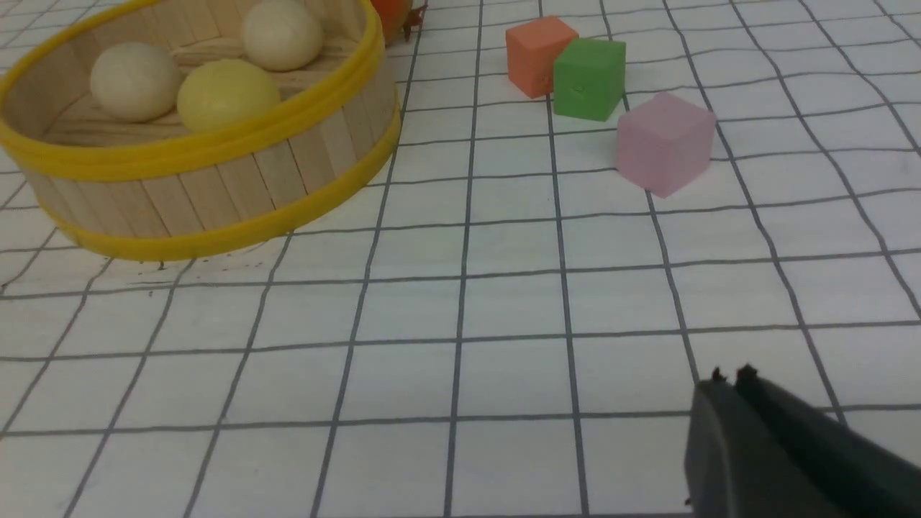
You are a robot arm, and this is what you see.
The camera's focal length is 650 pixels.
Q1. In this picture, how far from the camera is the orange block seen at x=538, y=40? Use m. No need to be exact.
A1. It's about 0.41 meters away.

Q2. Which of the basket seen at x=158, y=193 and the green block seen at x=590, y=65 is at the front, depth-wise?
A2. Should be the basket.

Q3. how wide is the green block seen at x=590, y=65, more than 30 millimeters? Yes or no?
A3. yes

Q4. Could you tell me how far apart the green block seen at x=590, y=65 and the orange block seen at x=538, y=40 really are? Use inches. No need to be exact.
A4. About 2 inches.

